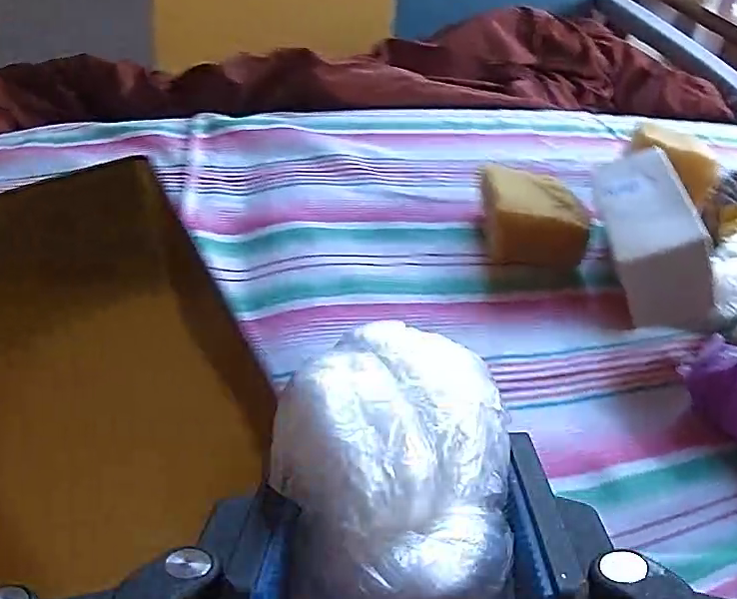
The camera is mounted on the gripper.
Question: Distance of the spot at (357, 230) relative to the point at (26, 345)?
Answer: about 195 millimeters

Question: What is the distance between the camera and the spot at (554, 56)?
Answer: about 654 millimeters

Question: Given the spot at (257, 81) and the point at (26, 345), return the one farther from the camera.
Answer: the spot at (257, 81)

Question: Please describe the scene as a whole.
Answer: A dark gripper holds a shiny, plastic-wrapped bundle over a cloth with pink, green and white stripes. A large yellow-brown box-like object lies on the left, while yellow blocks, a white box and a purple item are on the right. A crumpled reddish-brown fabric runs along the back.

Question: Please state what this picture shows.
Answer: The picture shows a gripper holding a bundle wrapped in clear, shiny plastic above a striped cloth on which several other objects rest.

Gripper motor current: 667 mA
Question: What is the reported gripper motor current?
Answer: 667 mA

